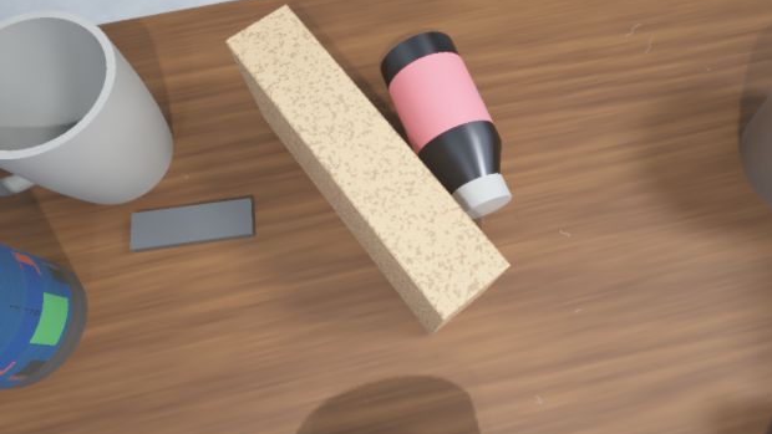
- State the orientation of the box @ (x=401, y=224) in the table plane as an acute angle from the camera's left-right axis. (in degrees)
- 53 deg
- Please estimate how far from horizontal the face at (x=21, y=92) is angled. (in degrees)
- 87 deg
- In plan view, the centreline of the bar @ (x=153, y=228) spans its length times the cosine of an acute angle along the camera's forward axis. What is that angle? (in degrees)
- 87 deg
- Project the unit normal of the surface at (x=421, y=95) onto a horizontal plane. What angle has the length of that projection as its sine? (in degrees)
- 31 deg
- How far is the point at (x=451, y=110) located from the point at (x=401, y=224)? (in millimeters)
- 86 millimetres
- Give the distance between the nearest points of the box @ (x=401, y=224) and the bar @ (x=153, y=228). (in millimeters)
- 34 millimetres
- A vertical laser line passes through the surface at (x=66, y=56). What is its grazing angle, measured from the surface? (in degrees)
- 2 deg
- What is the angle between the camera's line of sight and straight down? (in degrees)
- 17 deg
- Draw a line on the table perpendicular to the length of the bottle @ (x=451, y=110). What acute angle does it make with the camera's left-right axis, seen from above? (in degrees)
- 16 deg
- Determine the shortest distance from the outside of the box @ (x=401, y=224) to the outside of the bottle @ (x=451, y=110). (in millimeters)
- 13 millimetres
